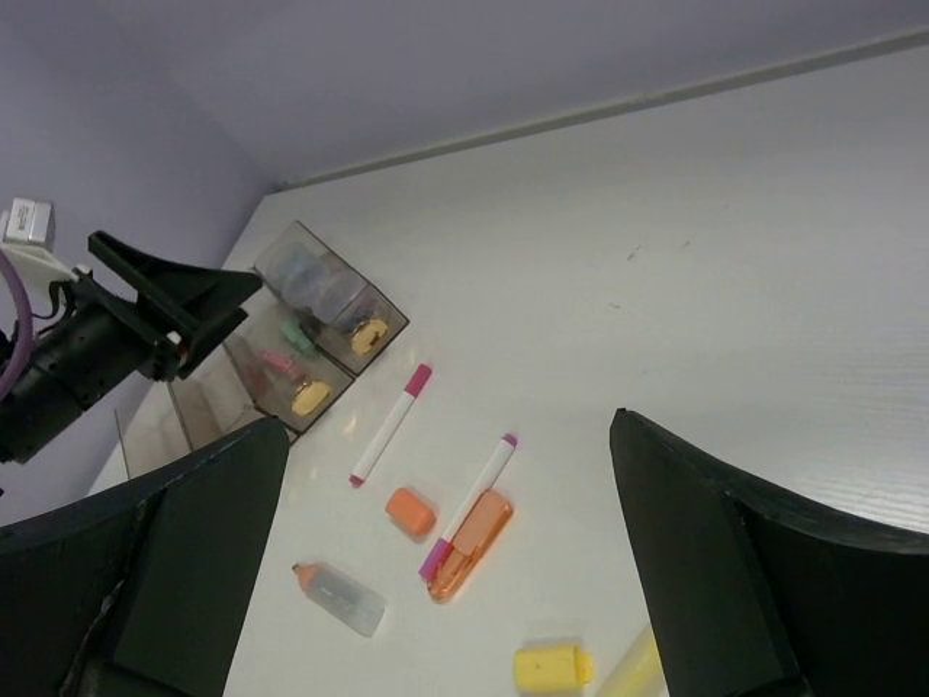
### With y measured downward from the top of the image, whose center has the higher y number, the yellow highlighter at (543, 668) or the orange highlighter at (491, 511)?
The yellow highlighter.

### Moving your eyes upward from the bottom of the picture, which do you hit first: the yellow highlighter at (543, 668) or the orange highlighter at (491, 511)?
The yellow highlighter.

